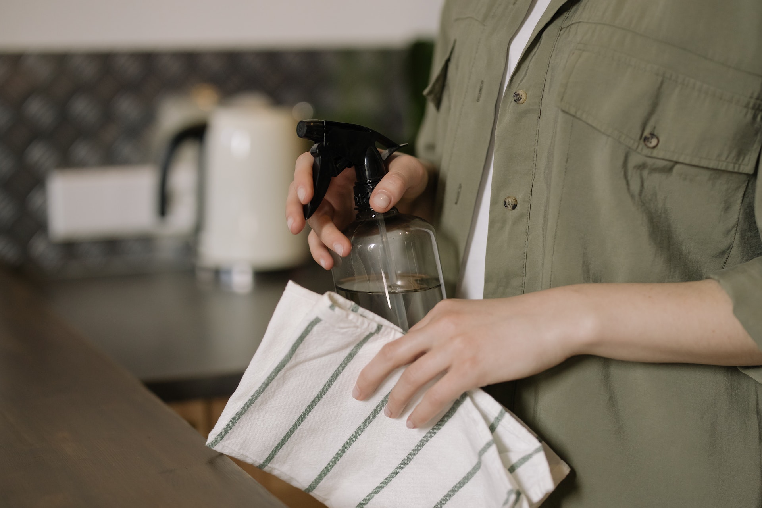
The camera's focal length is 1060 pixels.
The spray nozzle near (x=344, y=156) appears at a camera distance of 828 mm.
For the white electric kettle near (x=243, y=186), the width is 180 mm.
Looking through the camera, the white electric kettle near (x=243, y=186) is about 1453 mm away.
